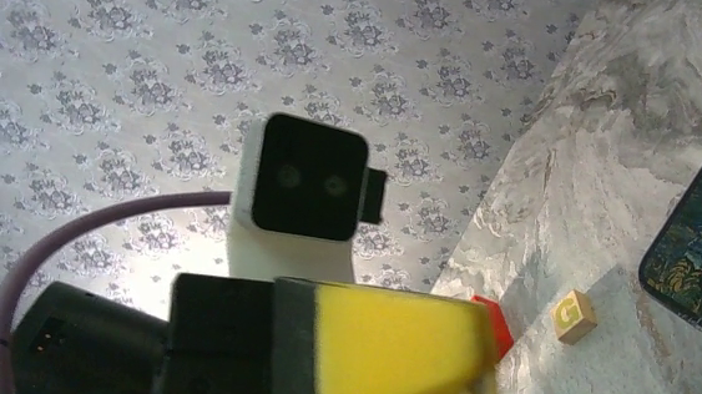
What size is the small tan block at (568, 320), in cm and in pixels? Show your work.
Actual size ≈ 3.4 cm
Edge pixels: (555, 331), (590, 303)
Apparent size = √((590 - 555)² + (331 - 303)²) = 45 px
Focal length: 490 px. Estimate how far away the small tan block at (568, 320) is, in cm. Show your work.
Depth = focal length × actual size / apparent size = 490 × 3.4 / 45 = 37.0 cm
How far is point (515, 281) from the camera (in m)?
0.48
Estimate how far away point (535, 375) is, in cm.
39.9
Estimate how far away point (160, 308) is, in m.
0.65
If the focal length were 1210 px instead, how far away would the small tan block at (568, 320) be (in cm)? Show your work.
Depth = focal length × actual size / apparent size = 1210 × 3.4 / 45 = 91.4 cm
